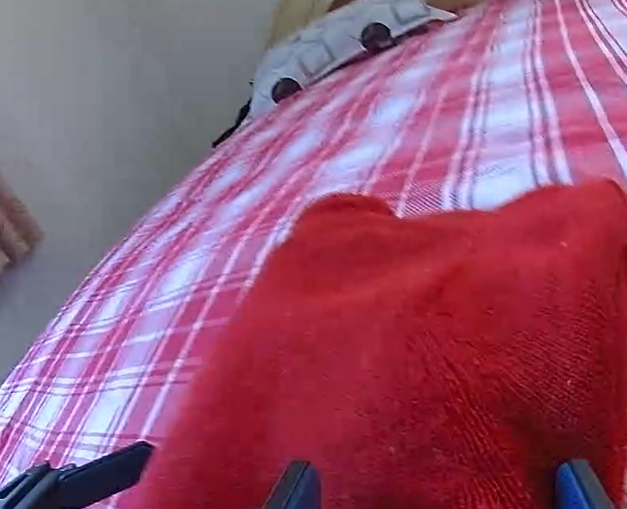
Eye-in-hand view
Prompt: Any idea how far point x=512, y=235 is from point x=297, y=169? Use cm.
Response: 45.8

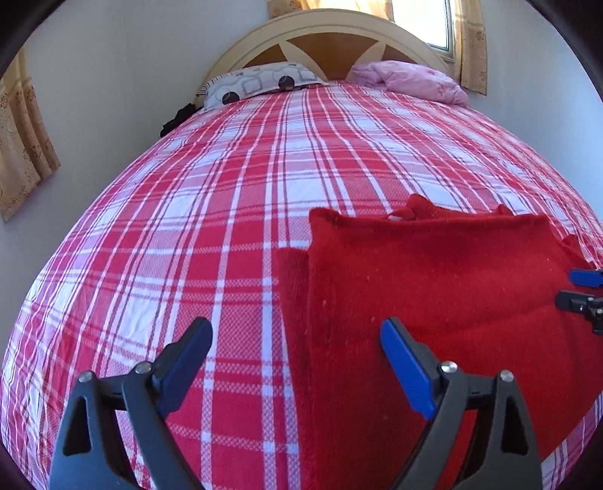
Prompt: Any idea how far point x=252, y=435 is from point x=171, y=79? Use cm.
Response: 193.1

